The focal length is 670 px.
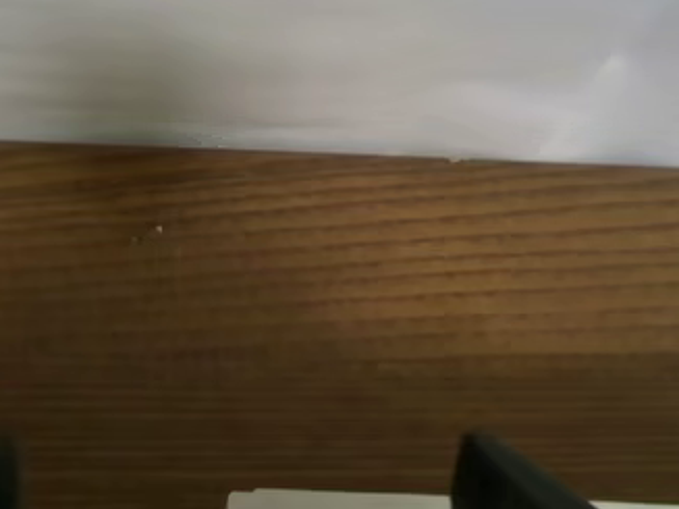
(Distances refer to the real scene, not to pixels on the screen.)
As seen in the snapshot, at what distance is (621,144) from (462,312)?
0.098 metres

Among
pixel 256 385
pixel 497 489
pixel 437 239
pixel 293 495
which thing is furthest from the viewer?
pixel 437 239

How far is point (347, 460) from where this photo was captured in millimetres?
213

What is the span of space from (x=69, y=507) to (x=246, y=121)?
0.145m

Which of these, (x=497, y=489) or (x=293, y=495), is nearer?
(x=497, y=489)

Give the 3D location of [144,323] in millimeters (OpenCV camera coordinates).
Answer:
(-66, 23, 222)

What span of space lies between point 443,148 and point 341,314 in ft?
0.266

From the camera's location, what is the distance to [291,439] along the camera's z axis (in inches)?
8.38

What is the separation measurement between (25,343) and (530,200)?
19.3 cm

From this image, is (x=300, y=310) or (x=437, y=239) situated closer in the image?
(x=300, y=310)

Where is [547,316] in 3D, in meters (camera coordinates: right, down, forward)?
(0.071, 0.021, 0.249)

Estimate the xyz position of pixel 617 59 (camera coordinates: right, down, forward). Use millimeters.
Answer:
(90, -65, 235)

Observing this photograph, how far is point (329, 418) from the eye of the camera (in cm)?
21.8

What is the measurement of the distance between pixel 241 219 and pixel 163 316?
4.8 cm

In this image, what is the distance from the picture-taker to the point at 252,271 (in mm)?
239

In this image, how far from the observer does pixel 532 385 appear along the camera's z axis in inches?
9.30

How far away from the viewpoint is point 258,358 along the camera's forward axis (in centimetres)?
22.3

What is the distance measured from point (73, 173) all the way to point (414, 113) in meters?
0.130

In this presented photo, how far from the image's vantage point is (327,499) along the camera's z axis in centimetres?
19.9

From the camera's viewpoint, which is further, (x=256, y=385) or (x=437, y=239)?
(x=437, y=239)

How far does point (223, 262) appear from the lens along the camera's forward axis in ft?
0.783

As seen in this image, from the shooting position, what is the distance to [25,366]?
208 millimetres

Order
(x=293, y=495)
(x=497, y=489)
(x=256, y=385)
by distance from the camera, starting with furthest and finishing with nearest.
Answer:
1. (x=256, y=385)
2. (x=293, y=495)
3. (x=497, y=489)
